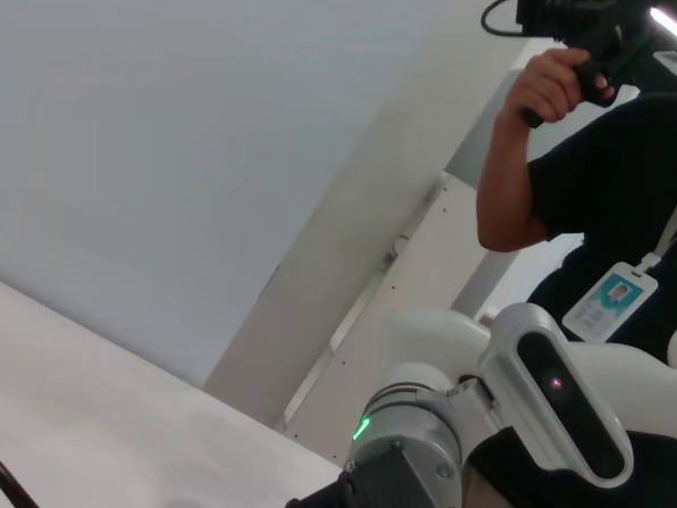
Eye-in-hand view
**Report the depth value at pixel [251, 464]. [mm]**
It's 644 mm away.

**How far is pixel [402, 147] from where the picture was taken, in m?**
I'd say 1.382 m.

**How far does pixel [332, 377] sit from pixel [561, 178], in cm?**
Looks like 87.5 cm.

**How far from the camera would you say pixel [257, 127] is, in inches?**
It's about 25.5 in away.

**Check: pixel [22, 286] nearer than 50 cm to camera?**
Nope.

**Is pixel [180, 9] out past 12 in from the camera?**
Yep.

